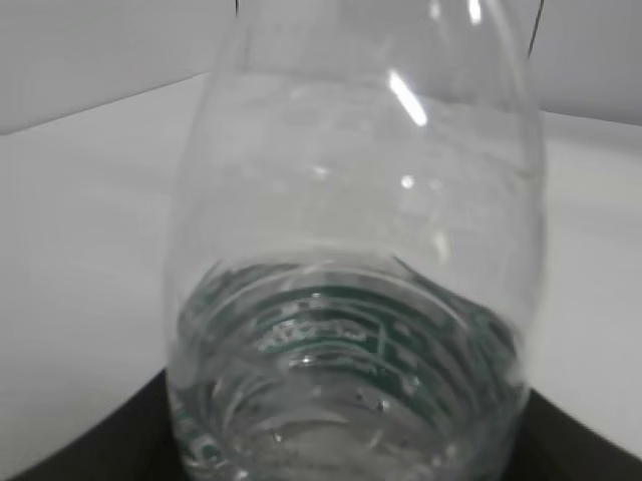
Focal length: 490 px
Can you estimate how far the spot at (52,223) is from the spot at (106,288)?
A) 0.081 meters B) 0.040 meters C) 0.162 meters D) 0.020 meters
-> A
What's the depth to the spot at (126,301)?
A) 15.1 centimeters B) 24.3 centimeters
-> B
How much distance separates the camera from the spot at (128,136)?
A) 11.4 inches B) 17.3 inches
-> B
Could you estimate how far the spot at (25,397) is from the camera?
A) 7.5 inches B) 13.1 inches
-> A
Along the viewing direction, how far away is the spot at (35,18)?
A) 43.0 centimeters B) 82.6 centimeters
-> A
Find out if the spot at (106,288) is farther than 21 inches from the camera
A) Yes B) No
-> B
